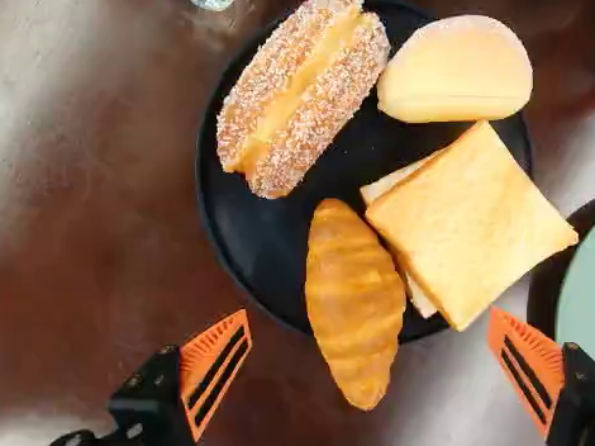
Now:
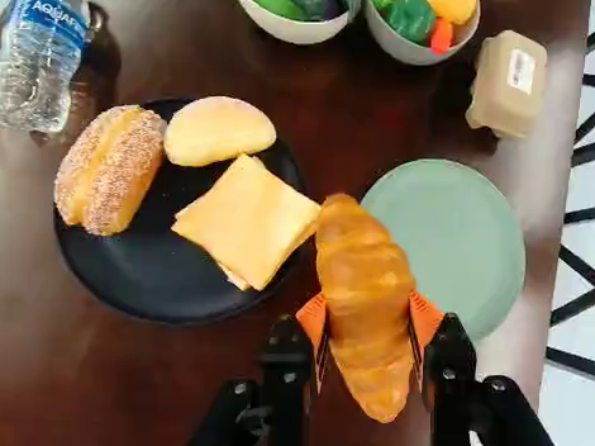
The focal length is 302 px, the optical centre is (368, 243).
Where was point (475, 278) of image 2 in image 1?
out of view
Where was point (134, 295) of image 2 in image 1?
[284, 287]
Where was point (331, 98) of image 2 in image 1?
[586, 59]
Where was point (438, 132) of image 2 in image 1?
out of view
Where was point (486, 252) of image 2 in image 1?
out of view
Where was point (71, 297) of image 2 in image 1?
[200, 267]
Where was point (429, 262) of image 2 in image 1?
out of view
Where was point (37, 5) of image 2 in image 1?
out of view
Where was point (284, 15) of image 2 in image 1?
out of view
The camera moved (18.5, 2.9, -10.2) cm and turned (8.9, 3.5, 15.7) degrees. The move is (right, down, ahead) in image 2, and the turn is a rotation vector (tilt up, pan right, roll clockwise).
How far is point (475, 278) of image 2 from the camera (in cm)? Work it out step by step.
Same point in image 1: out of view, so can't triangulate
Depth by eye ≈ 41.8 cm
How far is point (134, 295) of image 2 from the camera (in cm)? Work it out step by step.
Same point in image 1: (284, 287)
Lens distortion: small
Corrected for the turn = (284, 287) rotated by (-8.9, -3.5, -15.7) degrees = (283, 363)
Shift in x = 283 - 134 = 149 px
Pixels from centre = 283 - 368 = -85 px
Depth = (focal length · move right - pixels from centre · move ahead) / shift = (302 · 18.5 - (-85) · (-10.2)) / 149 = (5587 - 867) / 149 = 4720 / 149 = 31.7 cm
